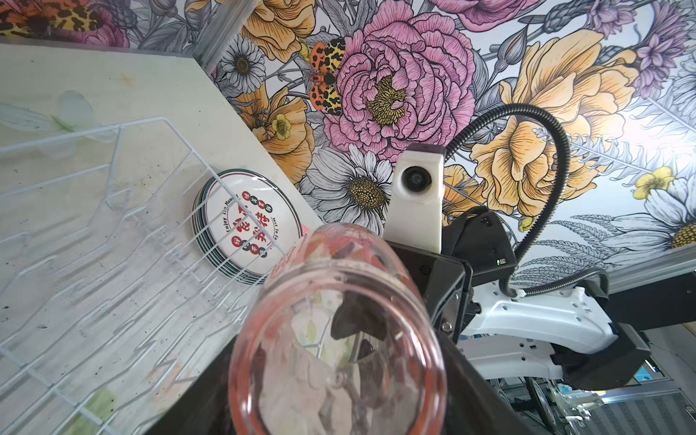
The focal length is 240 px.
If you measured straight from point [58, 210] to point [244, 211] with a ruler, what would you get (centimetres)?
~20.8 centimeters.
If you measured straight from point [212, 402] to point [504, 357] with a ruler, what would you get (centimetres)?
~46.4 centimeters.
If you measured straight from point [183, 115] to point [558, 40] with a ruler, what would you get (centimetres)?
~72.7 centimeters.
